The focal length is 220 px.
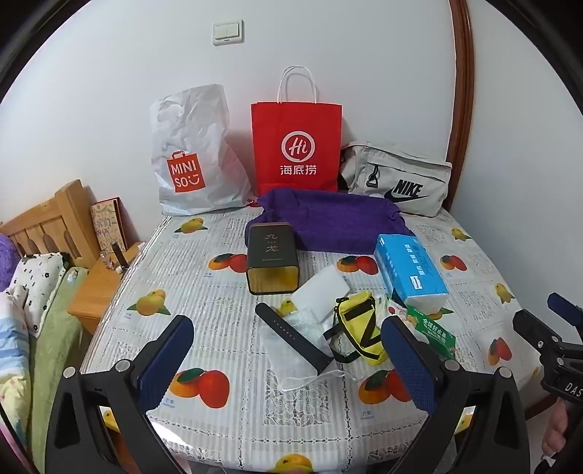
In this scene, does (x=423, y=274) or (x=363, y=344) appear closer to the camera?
(x=363, y=344)

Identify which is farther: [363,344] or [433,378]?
[363,344]

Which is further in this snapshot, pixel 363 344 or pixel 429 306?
pixel 429 306

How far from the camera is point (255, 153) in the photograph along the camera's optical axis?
0.540 metres

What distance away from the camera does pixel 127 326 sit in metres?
0.291

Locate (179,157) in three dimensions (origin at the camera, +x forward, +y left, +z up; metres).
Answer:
(0.435, 0.247, 0.219)

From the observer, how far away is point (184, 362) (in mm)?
262

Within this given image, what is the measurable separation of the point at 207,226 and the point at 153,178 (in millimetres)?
361

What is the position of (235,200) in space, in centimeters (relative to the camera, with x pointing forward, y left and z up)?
(56.0, 13.5, 13.8)

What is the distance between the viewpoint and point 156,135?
39.7cm

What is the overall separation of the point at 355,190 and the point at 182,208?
1.595 feet

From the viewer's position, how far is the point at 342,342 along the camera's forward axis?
11.59 inches

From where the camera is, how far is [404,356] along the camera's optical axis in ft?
0.265

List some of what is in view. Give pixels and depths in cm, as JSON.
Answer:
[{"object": "grey Nike bag", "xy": [397, 179], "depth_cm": 53.8}, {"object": "wooden nightstand", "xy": [98, 288], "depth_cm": 56.8}, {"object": "red paper bag", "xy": [297, 146], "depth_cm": 52.8}, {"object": "purple cloth", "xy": [335, 222], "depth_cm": 52.9}, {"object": "small yellow pouch", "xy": [359, 332], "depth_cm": 27.8}, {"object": "white MINISO bag", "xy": [193, 160], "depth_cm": 44.4}]

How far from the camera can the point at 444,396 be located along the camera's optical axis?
0.156 ft

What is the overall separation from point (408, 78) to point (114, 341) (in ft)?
3.336

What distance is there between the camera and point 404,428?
0.184m

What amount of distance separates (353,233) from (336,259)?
10.0cm
